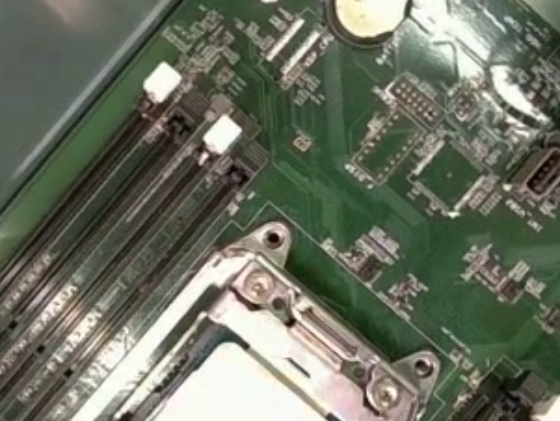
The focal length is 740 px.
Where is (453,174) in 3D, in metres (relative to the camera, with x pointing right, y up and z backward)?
(0.048, 0.010, -0.209)

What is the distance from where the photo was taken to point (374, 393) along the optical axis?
203 mm

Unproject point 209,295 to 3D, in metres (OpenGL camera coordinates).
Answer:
(-0.020, -0.023, -0.205)

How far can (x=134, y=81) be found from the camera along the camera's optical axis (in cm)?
20.2

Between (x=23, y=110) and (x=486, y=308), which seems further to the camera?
(x=486, y=308)

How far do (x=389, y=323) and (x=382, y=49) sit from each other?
0.077m

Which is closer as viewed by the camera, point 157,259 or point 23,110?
point 23,110

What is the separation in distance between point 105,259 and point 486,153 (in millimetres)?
111

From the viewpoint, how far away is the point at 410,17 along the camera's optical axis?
0.677 ft

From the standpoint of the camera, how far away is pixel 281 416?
0.663 ft

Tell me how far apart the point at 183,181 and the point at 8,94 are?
0.063m

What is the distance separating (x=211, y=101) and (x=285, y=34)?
2.9 cm

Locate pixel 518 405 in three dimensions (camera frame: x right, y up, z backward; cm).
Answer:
(6.2, -5.1, -19.7)

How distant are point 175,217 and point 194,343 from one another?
3.5 cm

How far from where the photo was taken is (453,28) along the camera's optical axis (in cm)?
20.7

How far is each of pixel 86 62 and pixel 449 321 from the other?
12.2cm

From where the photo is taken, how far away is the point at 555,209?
21.2 centimetres

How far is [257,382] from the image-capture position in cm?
20.1

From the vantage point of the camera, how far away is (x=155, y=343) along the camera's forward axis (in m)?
0.205

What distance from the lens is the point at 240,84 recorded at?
205 millimetres
